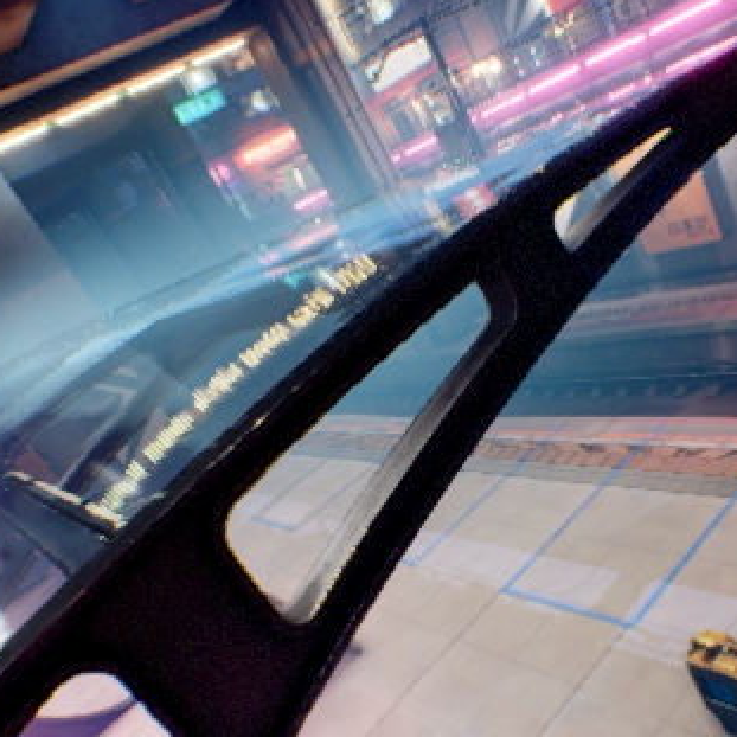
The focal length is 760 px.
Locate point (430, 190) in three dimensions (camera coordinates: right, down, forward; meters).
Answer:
(0.91, -2.37, 10.82)

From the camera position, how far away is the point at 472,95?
4295cm

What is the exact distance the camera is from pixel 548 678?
1082 centimetres

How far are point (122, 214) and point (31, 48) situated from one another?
29655 mm

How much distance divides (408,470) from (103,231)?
168 ft

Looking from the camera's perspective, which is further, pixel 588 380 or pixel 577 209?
pixel 577 209

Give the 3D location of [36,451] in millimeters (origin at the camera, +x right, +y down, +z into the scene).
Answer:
(-12433, 3385, 30478)

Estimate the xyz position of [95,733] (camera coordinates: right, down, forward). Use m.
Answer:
(-5.94, 8.08, 16.57)

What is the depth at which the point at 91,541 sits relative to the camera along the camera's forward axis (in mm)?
4096

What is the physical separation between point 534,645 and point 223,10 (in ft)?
72.1

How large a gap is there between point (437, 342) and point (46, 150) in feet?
62.2

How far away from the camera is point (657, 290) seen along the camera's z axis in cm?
2356

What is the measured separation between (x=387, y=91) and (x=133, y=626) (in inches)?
1930

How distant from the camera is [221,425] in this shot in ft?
124

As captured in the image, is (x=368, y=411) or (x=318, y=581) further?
(x=368, y=411)

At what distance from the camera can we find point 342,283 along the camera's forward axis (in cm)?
652

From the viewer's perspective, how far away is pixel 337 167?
93.9ft

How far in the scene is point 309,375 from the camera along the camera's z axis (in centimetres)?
386

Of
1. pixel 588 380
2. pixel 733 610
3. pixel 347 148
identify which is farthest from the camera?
pixel 347 148

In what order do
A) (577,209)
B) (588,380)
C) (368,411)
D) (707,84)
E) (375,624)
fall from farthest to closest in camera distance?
(368,411), (577,209), (588,380), (375,624), (707,84)

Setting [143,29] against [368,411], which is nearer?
[143,29]

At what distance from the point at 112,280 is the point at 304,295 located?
6080 cm

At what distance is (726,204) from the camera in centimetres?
2054
